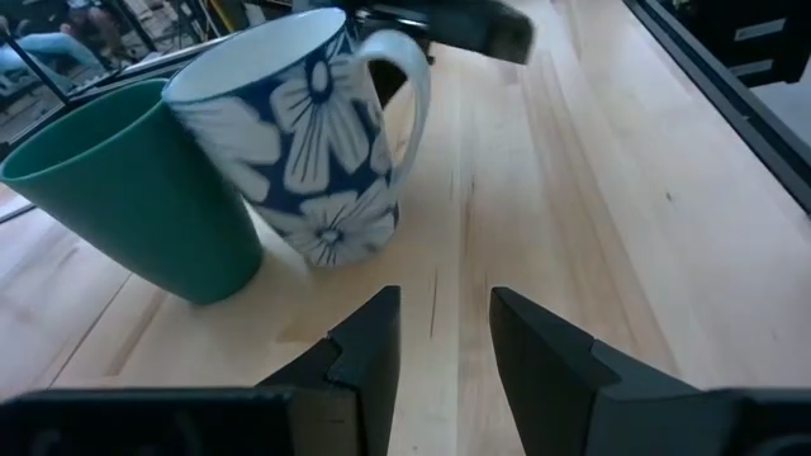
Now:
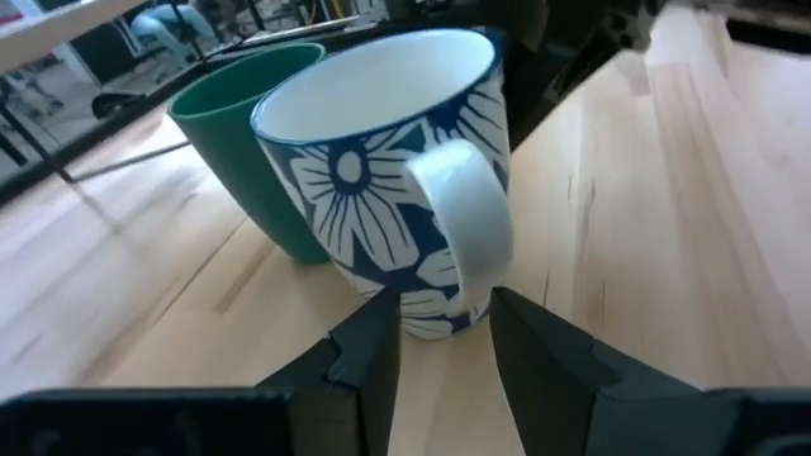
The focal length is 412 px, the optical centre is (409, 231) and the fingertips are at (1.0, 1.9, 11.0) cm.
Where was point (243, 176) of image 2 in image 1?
[119, 228]
